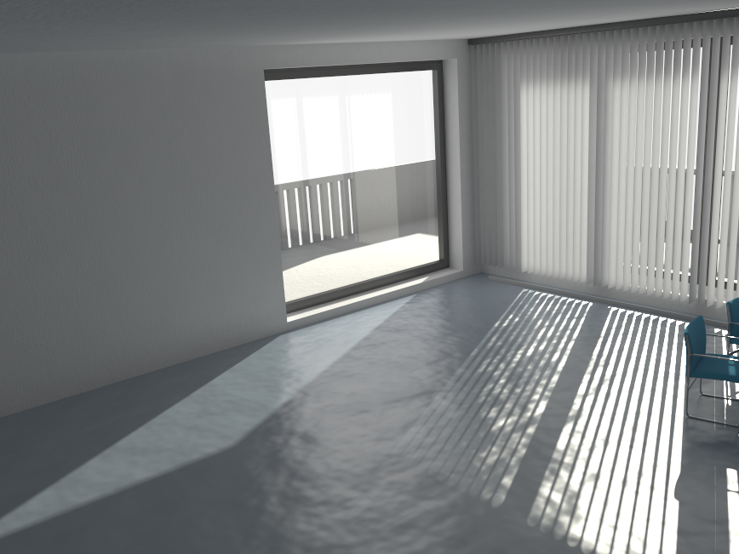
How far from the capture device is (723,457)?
5.46 metres

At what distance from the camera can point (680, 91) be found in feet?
28.1

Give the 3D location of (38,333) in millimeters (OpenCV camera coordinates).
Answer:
(-3096, 526, 6982)

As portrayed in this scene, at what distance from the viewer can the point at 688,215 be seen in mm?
8278

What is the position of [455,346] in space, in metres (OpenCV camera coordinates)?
(0.91, 0.74, 7.98)

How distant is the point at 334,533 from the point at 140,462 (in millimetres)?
1915

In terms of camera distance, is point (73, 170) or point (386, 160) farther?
point (386, 160)

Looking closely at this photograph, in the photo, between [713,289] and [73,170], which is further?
[713,289]

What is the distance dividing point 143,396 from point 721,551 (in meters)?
5.05

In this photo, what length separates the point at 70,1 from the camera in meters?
3.31

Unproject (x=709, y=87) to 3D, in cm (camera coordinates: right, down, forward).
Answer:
(364, -203, 822)

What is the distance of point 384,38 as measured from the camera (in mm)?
8392

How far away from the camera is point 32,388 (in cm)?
703

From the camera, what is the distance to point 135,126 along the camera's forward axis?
23.9ft

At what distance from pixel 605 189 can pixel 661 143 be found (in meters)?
0.89

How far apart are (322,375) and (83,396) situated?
2324 mm

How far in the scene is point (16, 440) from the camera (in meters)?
6.38

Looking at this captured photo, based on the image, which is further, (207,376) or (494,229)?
(494,229)

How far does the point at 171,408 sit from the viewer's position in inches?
269

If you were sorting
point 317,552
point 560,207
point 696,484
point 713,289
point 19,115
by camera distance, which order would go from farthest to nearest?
1. point 560,207
2. point 713,289
3. point 19,115
4. point 696,484
5. point 317,552

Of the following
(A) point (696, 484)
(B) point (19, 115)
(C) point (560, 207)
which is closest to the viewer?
(A) point (696, 484)

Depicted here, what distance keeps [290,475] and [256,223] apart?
3.54 metres

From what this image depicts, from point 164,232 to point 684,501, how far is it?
530cm
